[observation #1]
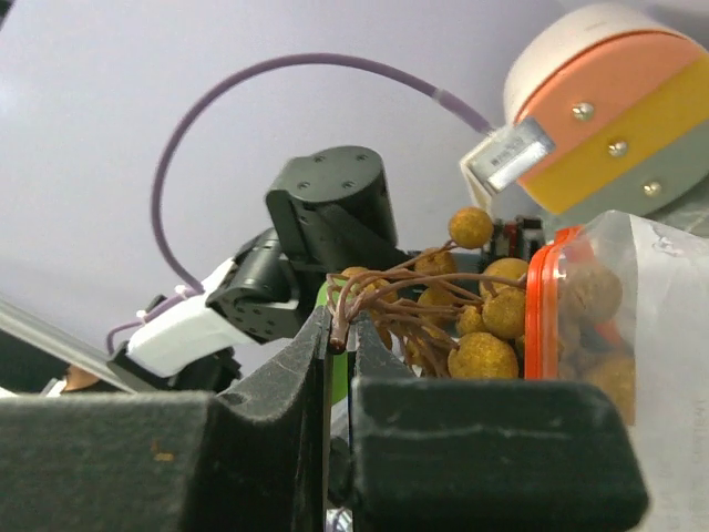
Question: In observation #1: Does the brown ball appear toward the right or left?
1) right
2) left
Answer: 1

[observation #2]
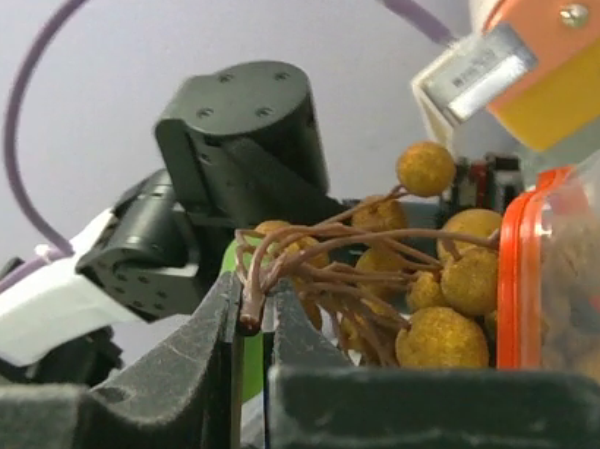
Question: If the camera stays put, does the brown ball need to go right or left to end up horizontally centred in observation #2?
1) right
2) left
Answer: 2

